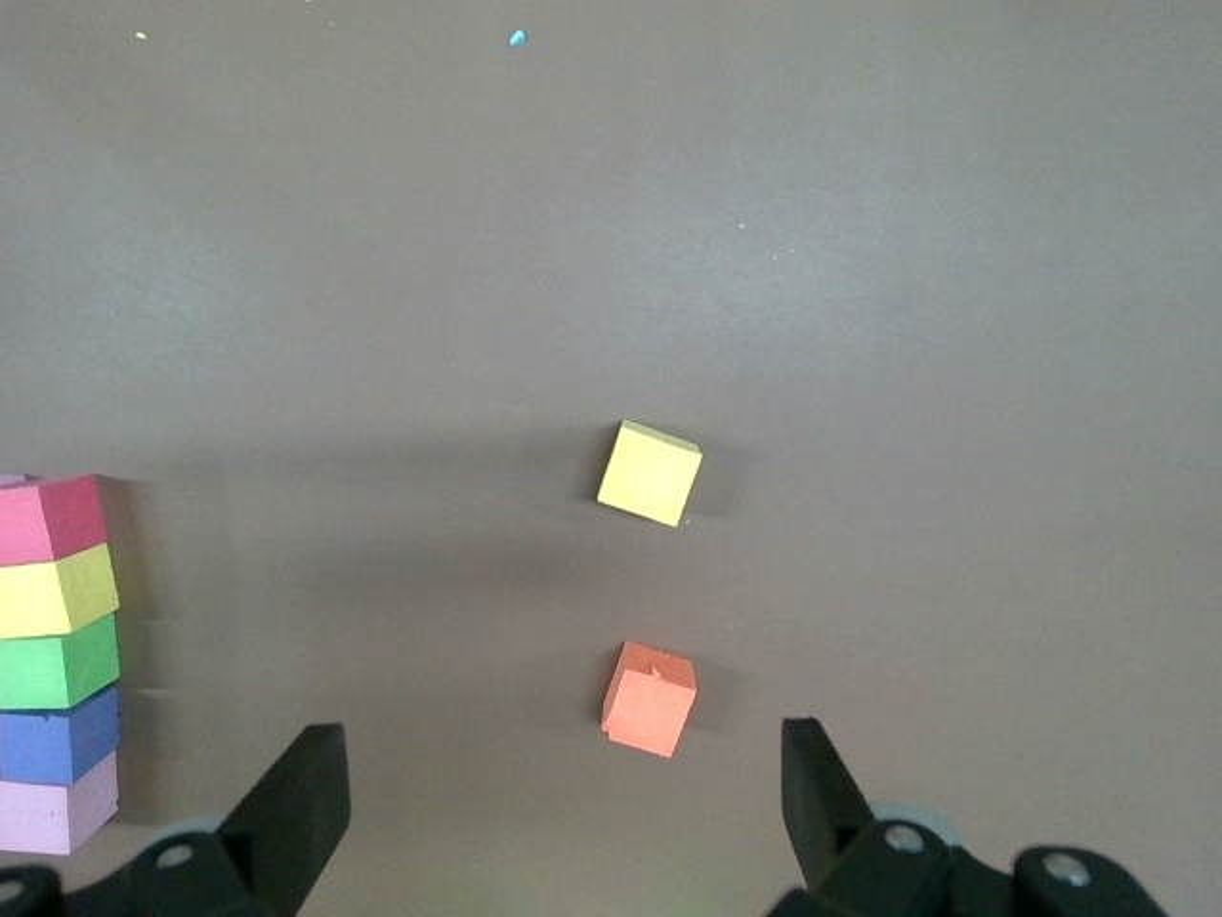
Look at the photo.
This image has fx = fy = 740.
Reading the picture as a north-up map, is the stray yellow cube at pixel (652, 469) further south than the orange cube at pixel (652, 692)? no
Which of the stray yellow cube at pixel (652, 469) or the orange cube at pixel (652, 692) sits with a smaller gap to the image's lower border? the orange cube
